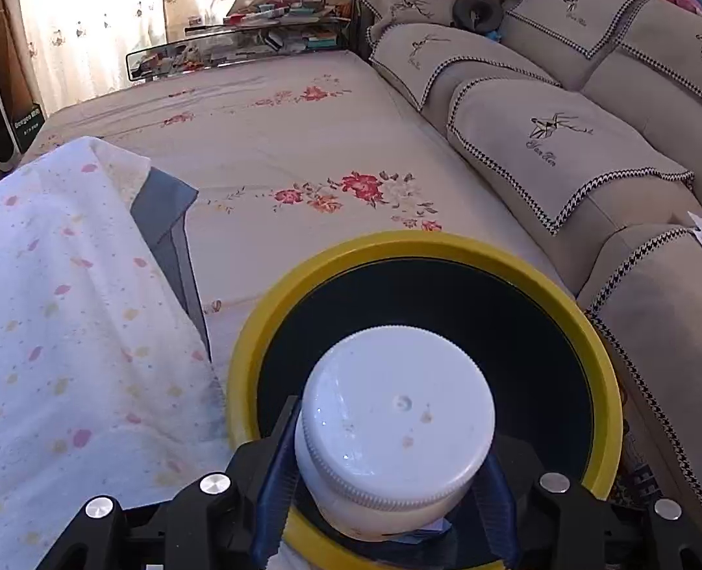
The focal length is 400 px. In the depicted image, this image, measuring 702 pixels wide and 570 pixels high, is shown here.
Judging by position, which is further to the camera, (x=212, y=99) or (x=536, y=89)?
(x=212, y=99)

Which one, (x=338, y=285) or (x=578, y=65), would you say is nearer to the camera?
(x=338, y=285)

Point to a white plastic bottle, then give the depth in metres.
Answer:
(397, 432), 0.087 metres

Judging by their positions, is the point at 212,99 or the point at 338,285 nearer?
the point at 338,285

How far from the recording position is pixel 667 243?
62.2 cm

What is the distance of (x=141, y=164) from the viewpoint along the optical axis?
0.30 m

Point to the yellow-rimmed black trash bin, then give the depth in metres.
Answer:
(603, 384), 0.206 metres

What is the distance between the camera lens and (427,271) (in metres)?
0.29

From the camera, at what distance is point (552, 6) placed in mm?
1264

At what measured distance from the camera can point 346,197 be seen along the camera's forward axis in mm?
1079

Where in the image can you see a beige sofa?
[610,156]

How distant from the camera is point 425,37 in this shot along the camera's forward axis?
4.453 ft

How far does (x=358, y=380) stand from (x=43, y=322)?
0.584 ft

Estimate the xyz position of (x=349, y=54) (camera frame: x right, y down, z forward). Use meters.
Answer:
(-0.030, -1.282, 1.956)

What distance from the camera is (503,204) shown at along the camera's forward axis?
1091mm

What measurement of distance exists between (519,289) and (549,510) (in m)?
0.22

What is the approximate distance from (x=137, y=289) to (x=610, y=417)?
0.967 ft

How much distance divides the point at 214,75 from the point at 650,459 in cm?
228.7

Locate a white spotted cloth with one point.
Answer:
(25,338)

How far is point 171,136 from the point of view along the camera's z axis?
52.60 inches

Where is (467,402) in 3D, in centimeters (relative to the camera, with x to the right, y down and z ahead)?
(2.8, 2.8, 9.1)
